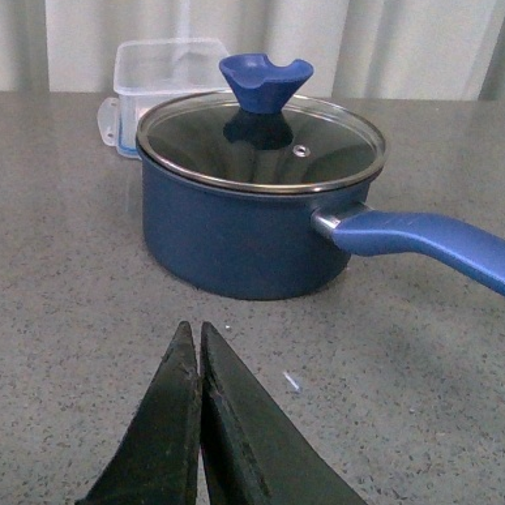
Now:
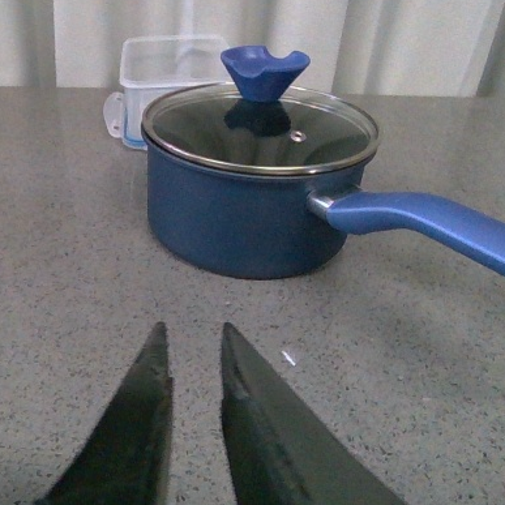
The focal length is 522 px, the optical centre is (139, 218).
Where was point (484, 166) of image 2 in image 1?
[491, 174]
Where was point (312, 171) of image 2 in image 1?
[316, 189]
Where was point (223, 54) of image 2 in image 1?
[222, 62]
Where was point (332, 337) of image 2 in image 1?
[338, 364]
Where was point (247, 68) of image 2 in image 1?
[247, 78]
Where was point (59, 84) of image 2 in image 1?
[52, 88]
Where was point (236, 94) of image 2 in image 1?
[235, 104]
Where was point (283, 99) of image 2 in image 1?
[284, 109]
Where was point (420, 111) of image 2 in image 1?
[423, 116]
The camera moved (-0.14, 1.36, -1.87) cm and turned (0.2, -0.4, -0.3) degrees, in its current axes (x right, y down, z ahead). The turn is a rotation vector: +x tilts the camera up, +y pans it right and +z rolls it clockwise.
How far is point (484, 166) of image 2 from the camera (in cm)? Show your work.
Match in image 1: (491, 174)
Lens distortion: too large to triangulate
Estimated depth: about 53.2 cm
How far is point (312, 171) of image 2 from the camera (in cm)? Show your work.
Match in image 1: (316, 189)
Lens distortion: small
Without the rotation = (316, 189) rotated by (-0.2, 0.4, 0.3) degrees = (320, 192)
Disparity in y = 192 - 171 = 21 px
Pixels from centre = 192 - 218 = -26 px
Depth = (focal length * move down - pixels from centre * move ahead) / disparity = (522 * 1.36 - (-26) * (-1.87)) / 21 = (709.92 - 48.62) / 21 = 661.3 / 21 = 31.5 cm
